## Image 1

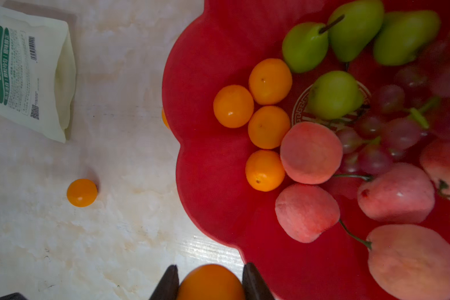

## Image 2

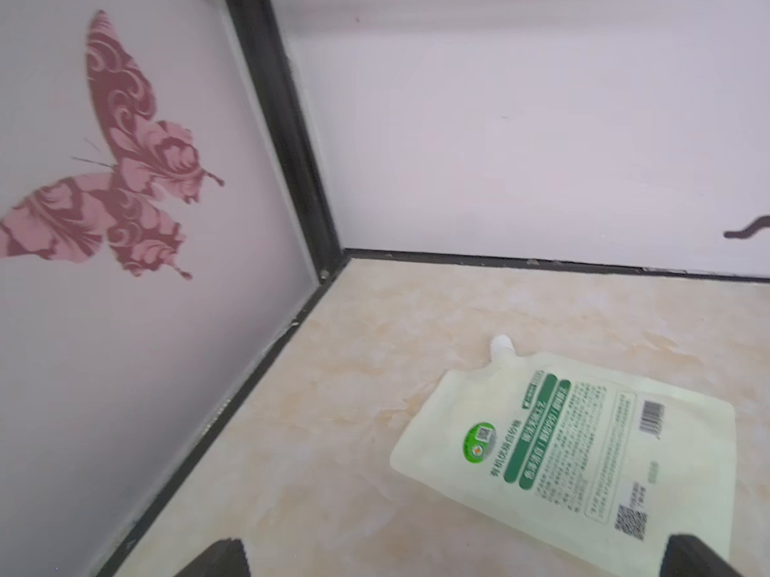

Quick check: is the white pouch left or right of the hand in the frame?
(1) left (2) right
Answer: 2
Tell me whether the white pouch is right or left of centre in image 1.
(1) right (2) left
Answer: 2
